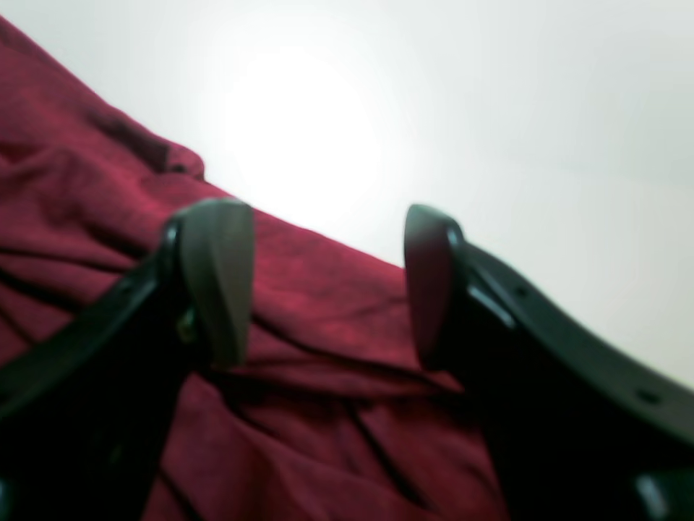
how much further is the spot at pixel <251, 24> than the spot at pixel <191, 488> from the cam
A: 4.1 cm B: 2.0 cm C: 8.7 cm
C
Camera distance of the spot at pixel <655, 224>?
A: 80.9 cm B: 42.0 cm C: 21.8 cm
C
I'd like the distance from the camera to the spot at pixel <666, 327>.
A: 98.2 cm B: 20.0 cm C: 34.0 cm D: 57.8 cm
B
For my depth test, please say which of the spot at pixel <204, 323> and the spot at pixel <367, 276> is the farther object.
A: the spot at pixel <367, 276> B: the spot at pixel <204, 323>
A
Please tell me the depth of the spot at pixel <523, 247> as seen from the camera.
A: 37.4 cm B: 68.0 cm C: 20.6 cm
C
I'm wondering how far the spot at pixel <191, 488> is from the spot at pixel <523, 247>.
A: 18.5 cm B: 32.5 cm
A
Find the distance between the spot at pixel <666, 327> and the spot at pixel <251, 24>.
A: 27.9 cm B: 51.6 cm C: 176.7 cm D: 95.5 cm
A
